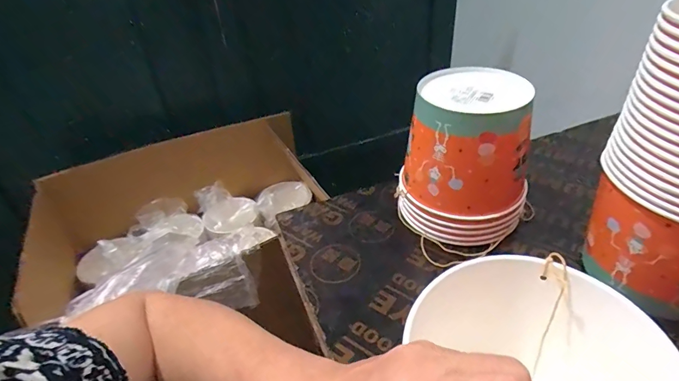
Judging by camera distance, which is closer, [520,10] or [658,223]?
[658,223]

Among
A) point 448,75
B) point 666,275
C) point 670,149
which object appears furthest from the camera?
point 448,75

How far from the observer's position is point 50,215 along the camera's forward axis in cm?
106.0

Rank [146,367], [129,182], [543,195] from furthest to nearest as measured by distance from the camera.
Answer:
[129,182]
[543,195]
[146,367]

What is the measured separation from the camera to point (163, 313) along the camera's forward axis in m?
0.318

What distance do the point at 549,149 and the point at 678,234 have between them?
1.167 ft

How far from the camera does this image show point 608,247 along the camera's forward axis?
418 millimetres

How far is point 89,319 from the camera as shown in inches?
11.88

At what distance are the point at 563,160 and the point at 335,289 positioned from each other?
0.452m

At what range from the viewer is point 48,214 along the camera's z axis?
105.1cm

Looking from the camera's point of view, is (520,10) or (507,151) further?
(520,10)

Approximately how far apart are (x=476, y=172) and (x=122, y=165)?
92.8 cm

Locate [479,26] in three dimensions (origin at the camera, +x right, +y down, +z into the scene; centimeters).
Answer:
(44.3, -52.1, 125.1)

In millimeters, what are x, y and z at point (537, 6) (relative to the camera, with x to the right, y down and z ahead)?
(560, -520, 1116)

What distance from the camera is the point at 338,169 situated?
4.844 ft

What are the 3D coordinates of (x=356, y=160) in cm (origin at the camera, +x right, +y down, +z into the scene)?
(6.3, -10.9, 144.6)

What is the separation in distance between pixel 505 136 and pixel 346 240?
24.0 cm

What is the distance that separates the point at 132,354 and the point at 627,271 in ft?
1.517

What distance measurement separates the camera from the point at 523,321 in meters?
0.312

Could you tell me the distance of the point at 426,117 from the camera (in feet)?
1.511

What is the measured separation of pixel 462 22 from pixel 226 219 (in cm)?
98.4

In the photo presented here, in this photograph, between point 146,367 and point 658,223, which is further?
point 658,223

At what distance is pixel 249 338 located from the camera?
290 mm
